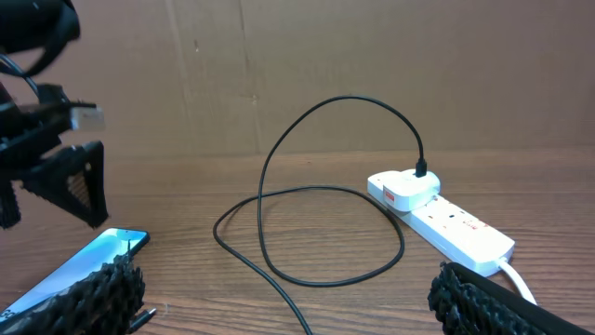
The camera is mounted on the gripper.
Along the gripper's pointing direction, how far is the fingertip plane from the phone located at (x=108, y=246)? 9.7 inches
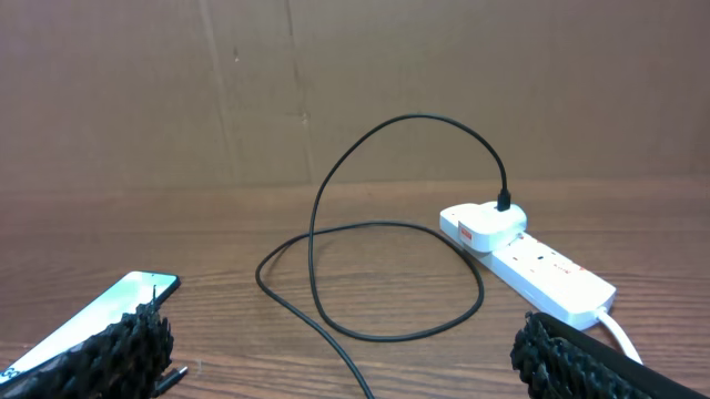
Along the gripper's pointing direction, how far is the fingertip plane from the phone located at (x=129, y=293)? 9.7 inches
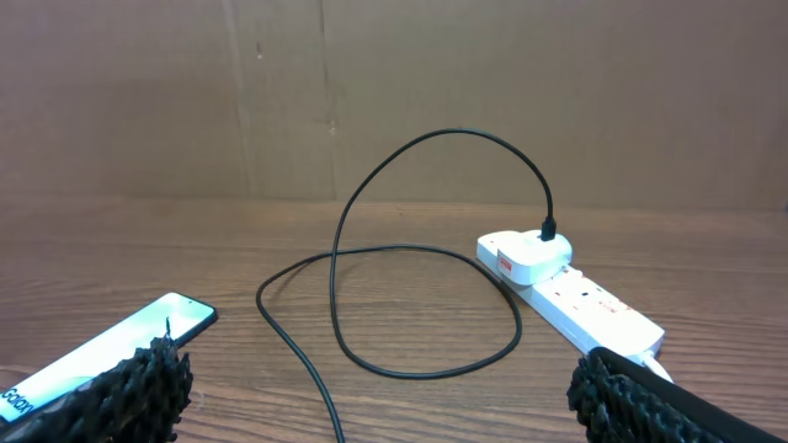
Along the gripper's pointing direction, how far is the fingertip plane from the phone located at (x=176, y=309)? 9.9 inches
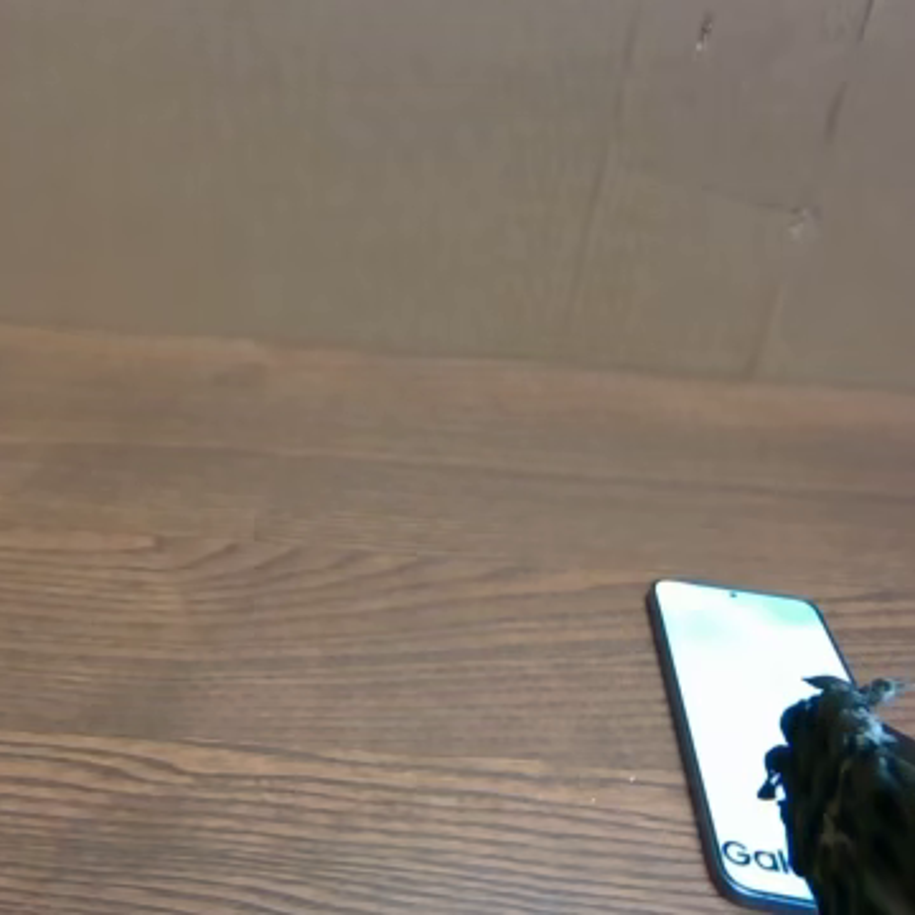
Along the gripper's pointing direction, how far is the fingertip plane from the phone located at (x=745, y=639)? 8.5 inches
